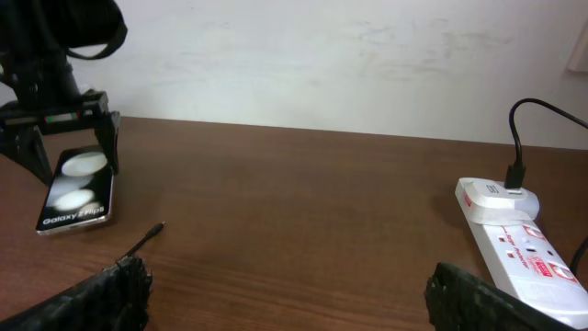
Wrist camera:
> please estimate depth for the point at (295, 210)
(A) 15.7 inches (B) 28.2 inches
(A)
> please estimate depth for the point at (33, 230)
(A) 3.9 inches (B) 7.4 inches (C) 14.4 inches
(C)
> please estimate depth for the point at (520, 21)
(A) 64.0 inches (B) 18.9 inches (C) 34.8 inches (D) 118.0 inches
(B)
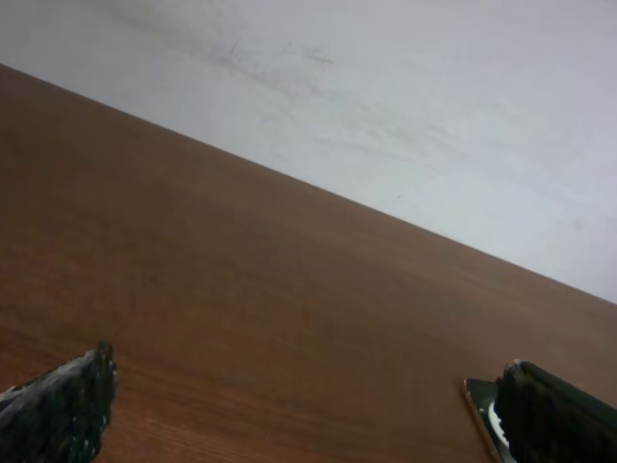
> please estimate depth for the point at (354, 410)
(A) 12.3 inches (B) 26.4 inches
(A)
> please estimate depth for the point at (554, 135)
(A) 47.8 inches (B) 102.0 inches (C) 22.4 inches (D) 217.5 inches
(C)
> please estimate depth for the point at (261, 437)
(A) 17.9 inches (B) 10.5 inches
(B)
